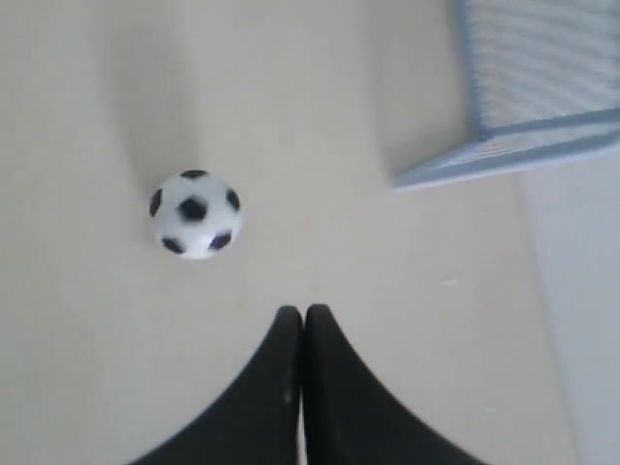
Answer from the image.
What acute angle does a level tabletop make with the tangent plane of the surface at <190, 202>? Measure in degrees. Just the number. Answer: 12
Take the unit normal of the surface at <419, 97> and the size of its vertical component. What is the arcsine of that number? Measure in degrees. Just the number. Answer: 90
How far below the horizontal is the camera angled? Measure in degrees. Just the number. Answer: 57
